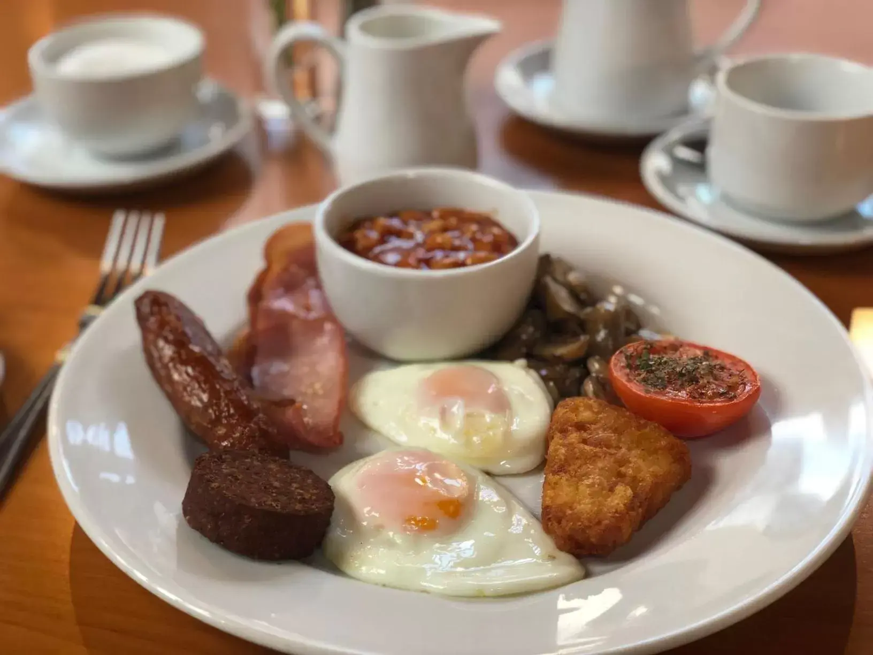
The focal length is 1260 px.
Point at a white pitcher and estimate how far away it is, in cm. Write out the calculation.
Position in the image: (393, 89)
Endpoints: (286, 101), (462, 80)
Span in the image = sqrt((462 - 286)**2 + (101 - 80)**2) = 177 px
Real span ~ 8.8 cm
Distance from the camera = focal length * real span / span in the image = 1260 * 8.8 / 177 = 62.6 cm
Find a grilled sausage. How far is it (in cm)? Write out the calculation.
Position in the image: (201, 378)
Endpoints: (139, 296), (276, 453)
Span in the image = sqrt((276 - 139)**2 + (453 - 296)**2) = 208 px
Real span ~ 7.9 cm
Distance from the camera = focal length * real span / span in the image = 1260 * 7.9 / 208 = 47.9 cm
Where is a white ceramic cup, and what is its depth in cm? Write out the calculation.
Position in the image: (420, 292)
Endpoints: (319, 273), (537, 259)
Span in the image = sqrt((537 - 319)**2 + (273 - 259)**2) = 218 px
Real span ~ 9.0 cm
Distance from the camera = focal length * real span / span in the image = 1260 * 9.0 / 218 = 52.0 cm
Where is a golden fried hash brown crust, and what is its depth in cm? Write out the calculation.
Position in the image: (607, 475)
Endpoints: (563, 550), (638, 417)
Span in the image = sqrt((638 - 563)**2 + (550 - 417)**2) = 153 px
Real span ~ 5.4 cm
Distance from the camera = focal length * real span / span in the image = 1260 * 5.4 / 153 = 44.5 cm
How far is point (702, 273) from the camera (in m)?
0.540
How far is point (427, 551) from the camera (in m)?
0.425
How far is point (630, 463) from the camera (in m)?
0.445
